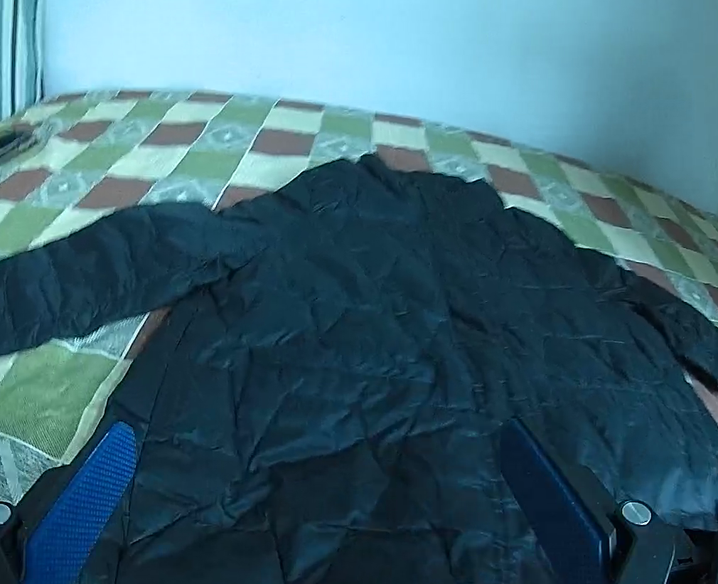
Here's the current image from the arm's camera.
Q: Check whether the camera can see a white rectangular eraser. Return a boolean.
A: False
Q: Do you have the bed in sight? Return a boolean.
A: True
Q: Estimate the distance that separates the spot at (528, 262) and the spot at (119, 311). (Unit: centimetres)
A: 45.3 cm.
